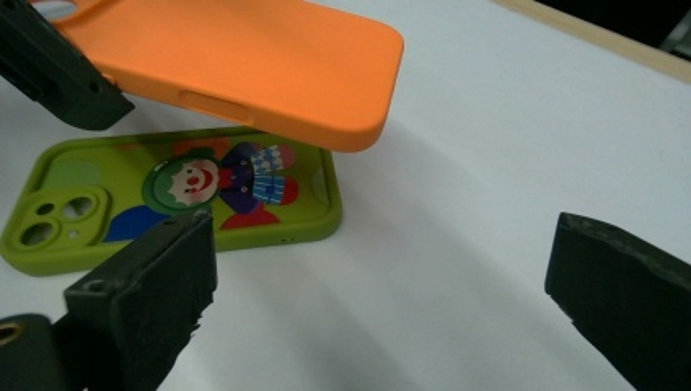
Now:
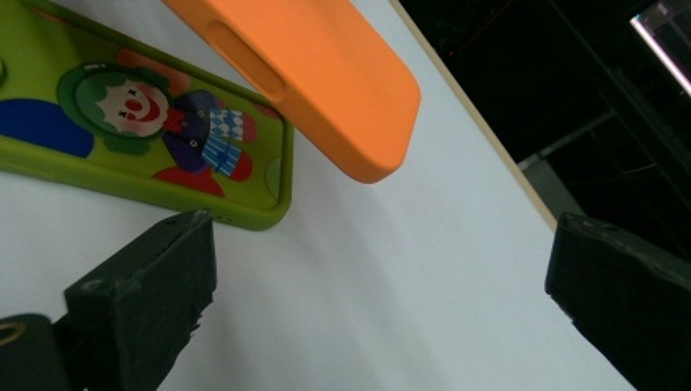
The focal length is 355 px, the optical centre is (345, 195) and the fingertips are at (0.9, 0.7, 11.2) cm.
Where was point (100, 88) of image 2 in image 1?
[168, 179]
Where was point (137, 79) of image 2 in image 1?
[190, 159]
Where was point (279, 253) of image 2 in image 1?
[344, 254]
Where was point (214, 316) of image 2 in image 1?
[292, 335]
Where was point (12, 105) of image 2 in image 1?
[120, 218]
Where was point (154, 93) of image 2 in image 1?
[205, 164]
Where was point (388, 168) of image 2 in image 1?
[371, 128]
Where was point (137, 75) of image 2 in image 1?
[190, 157]
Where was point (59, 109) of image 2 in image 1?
[146, 207]
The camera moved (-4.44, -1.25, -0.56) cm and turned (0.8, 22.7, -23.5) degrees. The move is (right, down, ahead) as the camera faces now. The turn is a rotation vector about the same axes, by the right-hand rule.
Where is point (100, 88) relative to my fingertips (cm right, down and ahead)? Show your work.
Match in image 1: (168, 179)
Lens distortion: small
Without the rotation = (168, 179) rotated by (-0.8, -22.7, 23.5) degrees = (-28, 50)
Disparity in x = -28 - 100 = -128 px
Pixels from centre = -28 - 345 = -373 px
Depth = (focal length × move right - pixels from centre × move ahead) / disparity = (355 × (-4.44) - (-373) × (-0.56)) / (-128) = (-1576.2 - 208.88) / (-128) = -1785.08 / (-128) = 13.9 cm
Right of the camera = (x - centre x) × depth / focal length = (100 - 345) × 13.9 / 355 = -9.6 cm
Down from the camera = (y - centre y) × depth / focal length = (88 - 195) × 13.9 / 355 = -4.2 cm
From the fingertips = (right, down, depth) - fingertips = (-9.6, -4.2, 13.9) - (0.9, 0.7, 11.2) = (-10.5, -4.9, 2.7) cm
Between the fingers? no
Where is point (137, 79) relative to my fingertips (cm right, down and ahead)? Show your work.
Match in image 1: (190, 159)
Lens distortion: small
Without the rotation = (190, 159) rotated by (-0.8, -22.7, 23.5) degrees = (20, 43)
Disparity in x = 20 - 137 = -117 px
Pixels from centre = 20 - 345 = -325 px
Depth = (focal length × move right - pixels from centre × move ahead) / disparity = (355 × (-4.44) - (-325) × (-0.56)) / (-117) = (-1576.2 - 182) / (-117) = -1758.2 / (-117) = 15.0 cm
Right of the camera = (x - centre x) × depth / focal length = (137 - 345) × 15.0 / 355 = -8.8 cm
Down from the camera = (y - centre y) × depth / focal length = (79 - 195) × 15.0 / 355 = -4.9 cm
From the fingertips = (right, down, depth) - fingertips = (-8.8, -4.9, 15.0) - (0.9, 0.7, 11.2) = (-9.7, -5.6, 3.8) cm
Between the fingers? no
